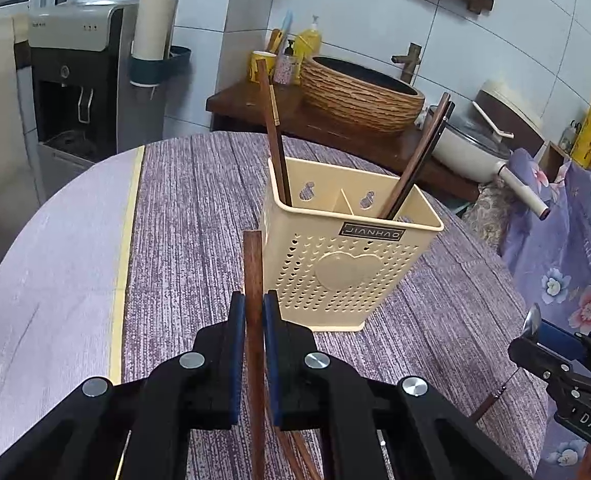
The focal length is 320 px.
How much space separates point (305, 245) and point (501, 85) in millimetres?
1052

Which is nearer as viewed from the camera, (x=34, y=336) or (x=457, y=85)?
(x=34, y=336)

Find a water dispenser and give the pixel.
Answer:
(77, 82)

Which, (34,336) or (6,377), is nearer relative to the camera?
(6,377)

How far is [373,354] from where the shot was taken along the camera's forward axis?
1.043ft

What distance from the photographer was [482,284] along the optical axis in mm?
460

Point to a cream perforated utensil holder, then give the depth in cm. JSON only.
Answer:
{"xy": [344, 266], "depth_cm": 25.0}

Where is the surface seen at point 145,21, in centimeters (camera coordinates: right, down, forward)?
(-31.2, -47.4, 50.2)

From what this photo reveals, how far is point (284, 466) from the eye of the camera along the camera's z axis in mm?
210

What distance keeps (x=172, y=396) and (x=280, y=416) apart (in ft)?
0.080

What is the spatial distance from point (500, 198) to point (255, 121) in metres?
0.727

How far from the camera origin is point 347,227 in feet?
0.720

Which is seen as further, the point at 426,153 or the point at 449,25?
the point at 449,25

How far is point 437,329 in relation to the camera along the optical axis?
1.203 feet

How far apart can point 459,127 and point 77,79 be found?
986 mm

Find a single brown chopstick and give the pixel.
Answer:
(254, 287)

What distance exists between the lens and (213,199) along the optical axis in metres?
0.434

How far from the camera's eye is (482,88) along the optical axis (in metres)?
0.879

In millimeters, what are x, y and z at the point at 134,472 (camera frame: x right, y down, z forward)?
(-26, 42, 39)

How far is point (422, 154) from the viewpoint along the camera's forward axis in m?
0.273

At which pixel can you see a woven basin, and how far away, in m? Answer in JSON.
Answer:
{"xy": [362, 95], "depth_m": 0.715}

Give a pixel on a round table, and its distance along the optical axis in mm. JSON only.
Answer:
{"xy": [59, 266], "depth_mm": 275}
